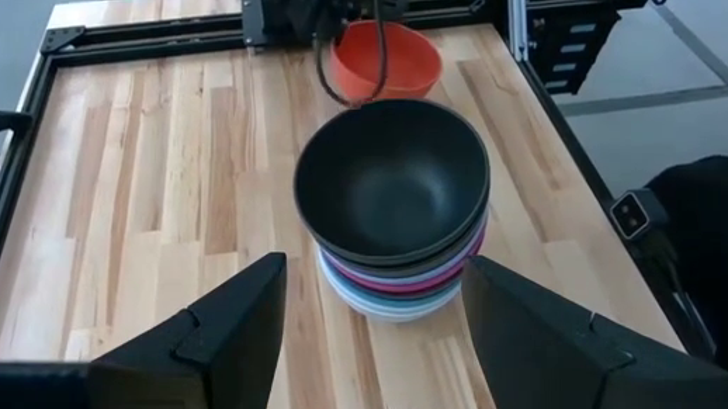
The distance from the camera to the surface at 59,160 is 0.587 meters.
Between the surface at 273,395 and the surface at 506,125, the lens is nearest to the surface at 273,395.
The 3D distance between the surface at 512,135 and the surface at 506,125 comes to 0.020 meters.
Looking through the camera, the surface at 678,115 is about 1.973 meters away.
The surface at 232,204 appears at a camera distance of 0.560 meters.
The segment joining the surface at 59,160 and the surface at 273,395 has a length of 0.430 meters.
The direct distance between the surface at 678,115 and the surface at 434,14 works out to 1.693 meters.
The surface at 434,14 is at a depth of 0.785 meters.
